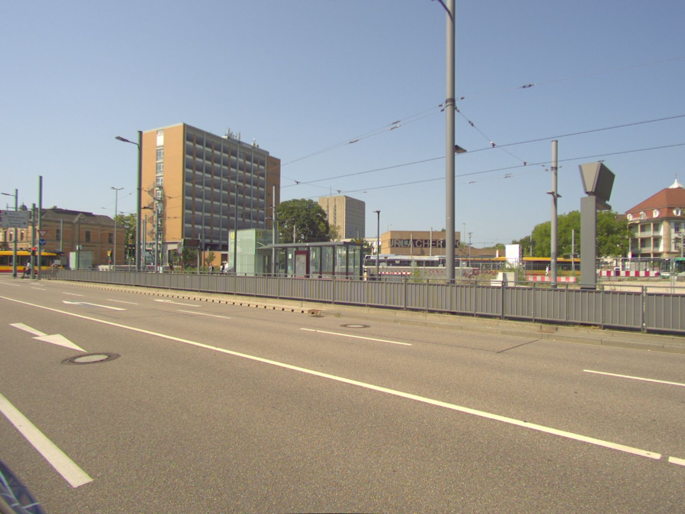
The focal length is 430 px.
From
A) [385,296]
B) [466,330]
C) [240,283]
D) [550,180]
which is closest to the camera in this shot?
[466,330]

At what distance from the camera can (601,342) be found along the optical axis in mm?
8646

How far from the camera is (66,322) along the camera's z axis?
33.7 ft

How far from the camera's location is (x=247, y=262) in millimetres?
35529

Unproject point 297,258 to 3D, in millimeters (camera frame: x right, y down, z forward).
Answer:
(-3218, 140, 30691)

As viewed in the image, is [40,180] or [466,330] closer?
[466,330]

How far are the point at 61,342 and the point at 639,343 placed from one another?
10786mm

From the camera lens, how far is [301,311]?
1439 centimetres

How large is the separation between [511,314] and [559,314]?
41.9 inches

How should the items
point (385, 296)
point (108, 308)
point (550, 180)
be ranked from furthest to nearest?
point (550, 180) > point (108, 308) > point (385, 296)

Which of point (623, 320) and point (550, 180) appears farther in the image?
point (550, 180)

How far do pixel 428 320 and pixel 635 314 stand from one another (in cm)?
464

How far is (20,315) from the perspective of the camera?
11876 mm

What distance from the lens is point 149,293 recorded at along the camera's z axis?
72.3ft

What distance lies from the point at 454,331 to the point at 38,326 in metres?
9.80

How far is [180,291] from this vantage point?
822 inches

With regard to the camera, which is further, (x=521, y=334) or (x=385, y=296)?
(x=385, y=296)

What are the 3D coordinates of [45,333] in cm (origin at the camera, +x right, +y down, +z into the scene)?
(-623, 155, 885)

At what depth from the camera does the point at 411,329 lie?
10616 mm

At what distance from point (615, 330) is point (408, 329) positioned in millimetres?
4352

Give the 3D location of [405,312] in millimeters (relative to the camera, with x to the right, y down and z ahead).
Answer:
(1787, 1539, 12257)

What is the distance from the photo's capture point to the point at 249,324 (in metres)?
10.7

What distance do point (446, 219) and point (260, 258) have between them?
25967 mm
